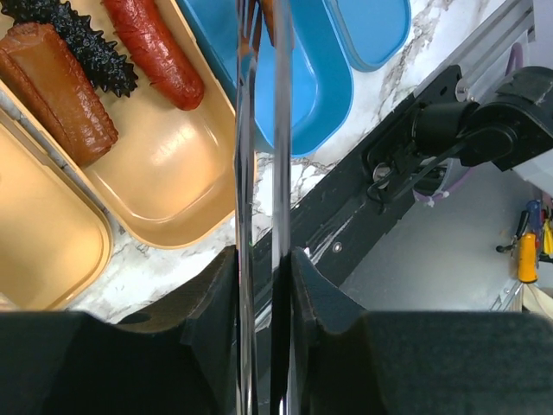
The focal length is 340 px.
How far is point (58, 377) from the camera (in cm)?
3.2
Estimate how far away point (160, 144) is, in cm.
24.3
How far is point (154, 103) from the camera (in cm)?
23.4
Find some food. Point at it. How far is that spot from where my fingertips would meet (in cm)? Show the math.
Where the fingertips would meet: at (263, 254), depth ≈ 14.9 cm
Food: at (139, 25), depth ≈ 19.8 cm
Ahead = object depth - fingertip depth = 19.8 - 14.9 = 4.9 cm
Right of the fingertips ≈ -7.6 cm
Down from the fingertips ≈ -12.9 cm
Total distance = sqrt(ahead^2 + right^2 + down^2) = sqrt(4.9^2 + (-7.6)^2 + (-12.9)^2) = 15.8 cm
